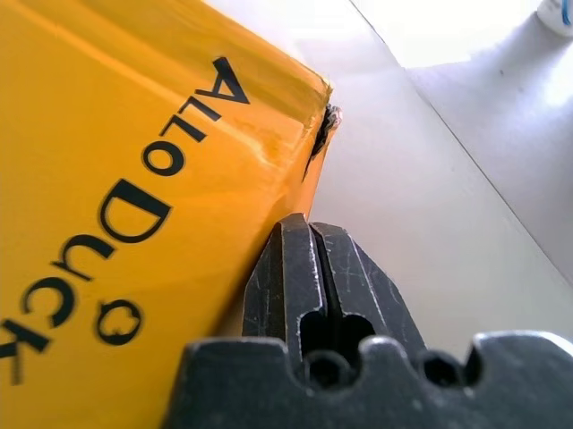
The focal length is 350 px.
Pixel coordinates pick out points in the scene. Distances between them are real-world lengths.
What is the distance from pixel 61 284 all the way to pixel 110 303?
0.01 metres

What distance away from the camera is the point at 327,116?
11.8cm

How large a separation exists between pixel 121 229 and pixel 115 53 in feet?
0.18

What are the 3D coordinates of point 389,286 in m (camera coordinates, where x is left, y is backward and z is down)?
(-0.021, -0.070, 0.014)

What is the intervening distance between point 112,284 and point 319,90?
0.08 metres

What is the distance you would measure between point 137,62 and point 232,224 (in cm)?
5.9

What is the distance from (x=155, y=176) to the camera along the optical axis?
94 millimetres

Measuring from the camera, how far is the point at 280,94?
0.11m

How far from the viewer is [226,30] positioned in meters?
0.11

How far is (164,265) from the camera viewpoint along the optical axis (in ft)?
0.28

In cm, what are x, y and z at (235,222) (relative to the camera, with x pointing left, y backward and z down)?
(1.2, -9.2, 0.2)

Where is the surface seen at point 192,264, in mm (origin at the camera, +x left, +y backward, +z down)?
(22, -87, 12)

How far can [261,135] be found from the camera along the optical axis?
0.10 m

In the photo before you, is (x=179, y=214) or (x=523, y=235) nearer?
(x=179, y=214)

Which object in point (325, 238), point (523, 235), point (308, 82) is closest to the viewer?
point (325, 238)

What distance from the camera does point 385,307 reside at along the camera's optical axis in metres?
0.07

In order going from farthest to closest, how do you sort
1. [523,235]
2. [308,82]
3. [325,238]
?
[523,235]
[308,82]
[325,238]

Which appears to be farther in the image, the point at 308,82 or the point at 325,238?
the point at 308,82

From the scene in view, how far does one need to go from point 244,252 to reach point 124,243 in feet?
0.10

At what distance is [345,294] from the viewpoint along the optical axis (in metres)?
0.07

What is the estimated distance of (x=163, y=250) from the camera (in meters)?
0.09

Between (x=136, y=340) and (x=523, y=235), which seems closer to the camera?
(x=136, y=340)

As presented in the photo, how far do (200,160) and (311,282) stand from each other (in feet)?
0.16
